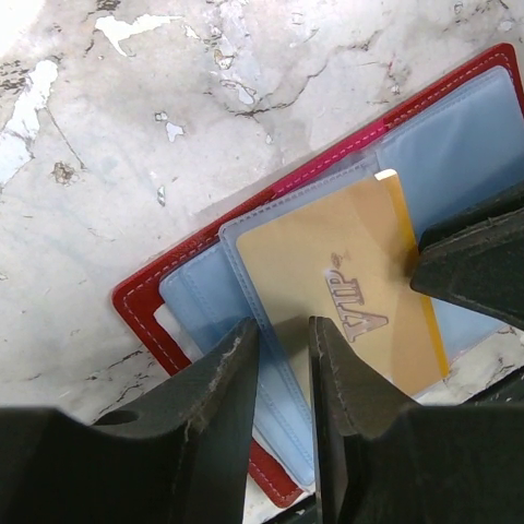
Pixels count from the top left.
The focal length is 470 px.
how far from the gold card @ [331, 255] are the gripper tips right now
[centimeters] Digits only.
2.7
